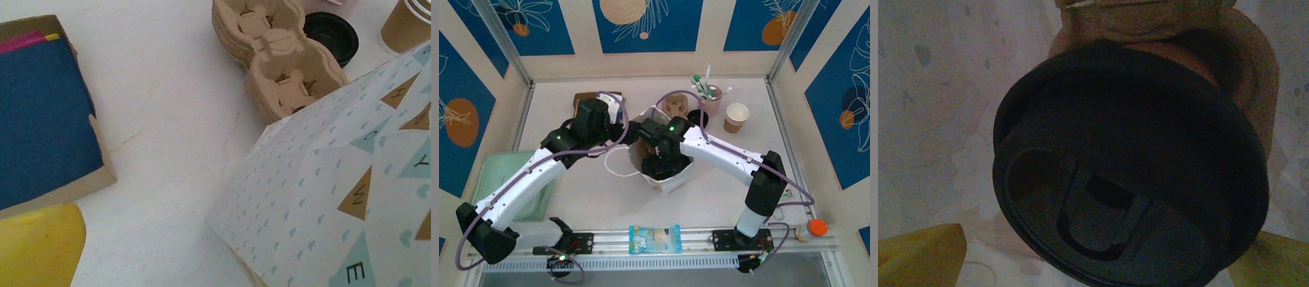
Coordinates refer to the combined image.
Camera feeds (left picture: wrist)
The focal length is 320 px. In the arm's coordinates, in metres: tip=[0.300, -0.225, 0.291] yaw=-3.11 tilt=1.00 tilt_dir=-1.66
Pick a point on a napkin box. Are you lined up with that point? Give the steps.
Napkin box: pixel (24, 124)
Going straight down, the gripper lands at: (195, 270)
Gap right in the picture: about -0.199 m
Gap up in the picture: about 0.140 m
Picture right, in the arm's axes = (cos(yaw), sin(yaw)) = (cos(-3.11), sin(-3.11)) = (-1.000, -0.032)
Picture up, in the arm's axes = (-sin(yaw), cos(yaw)) = (0.032, -1.000)
Move = gap right * picture right + gap up * picture up = -0.199 * (-1.000, -0.032) + 0.140 * (0.032, -1.000) = (0.203, -0.134) m
New position = tip + move = (0.300, -0.225) + (0.203, -0.134) = (0.503, -0.359) m
Length of the move = sqrt(0.203^2 + (-0.134)^2) = 0.243 m
Lined up (within 0.02 m)? 0.243 >= 0.02, so no
